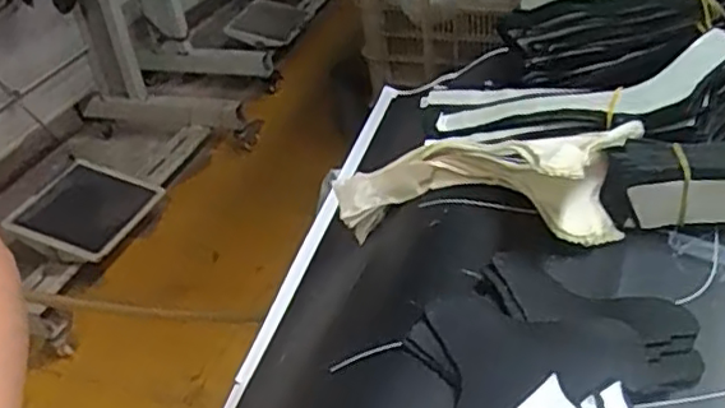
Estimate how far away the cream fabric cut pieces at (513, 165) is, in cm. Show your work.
Edges: (341, 219), (643, 128)
Actual span ≈ 18.3 cm
Apparent span = sqrt((643 - 341)^2 + (219 - 128)^2) = 315 px
Focal length ≈ 750 px
Depth = focal length * actual span / apparent span = 750 * 18.3 / 315 = 43.6 cm
